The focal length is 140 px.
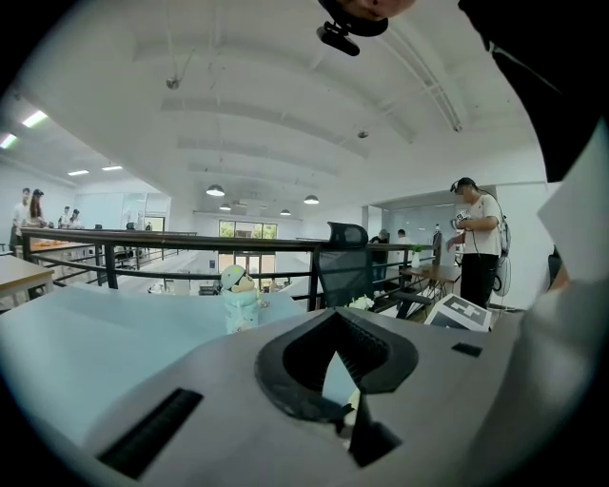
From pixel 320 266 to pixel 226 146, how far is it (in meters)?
4.42

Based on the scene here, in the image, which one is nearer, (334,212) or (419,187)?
(419,187)

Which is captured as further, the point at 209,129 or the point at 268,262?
the point at 268,262

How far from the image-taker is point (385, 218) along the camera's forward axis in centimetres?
462.5

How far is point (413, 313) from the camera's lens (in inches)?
63.77

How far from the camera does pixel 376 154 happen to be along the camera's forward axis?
12.290 ft

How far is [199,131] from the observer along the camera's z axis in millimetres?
2662

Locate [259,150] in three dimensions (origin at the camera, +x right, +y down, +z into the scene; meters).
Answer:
(-1.252, -2.637, 3.795)

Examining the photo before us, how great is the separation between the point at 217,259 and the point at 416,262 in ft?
22.95

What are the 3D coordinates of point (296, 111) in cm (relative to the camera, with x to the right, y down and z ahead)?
(-10.6, -283.7, 256.4)

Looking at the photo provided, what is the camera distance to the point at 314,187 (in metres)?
6.08

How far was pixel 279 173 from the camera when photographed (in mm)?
4988

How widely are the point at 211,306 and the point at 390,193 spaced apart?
4.47 metres

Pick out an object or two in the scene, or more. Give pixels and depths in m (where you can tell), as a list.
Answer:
- black railing (191, 243): 0.679 m
- person (476, 252)

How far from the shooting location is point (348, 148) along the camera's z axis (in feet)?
11.85

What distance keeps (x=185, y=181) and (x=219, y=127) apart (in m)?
2.65

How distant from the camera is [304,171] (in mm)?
4906

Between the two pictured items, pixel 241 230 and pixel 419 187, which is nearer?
pixel 419 187
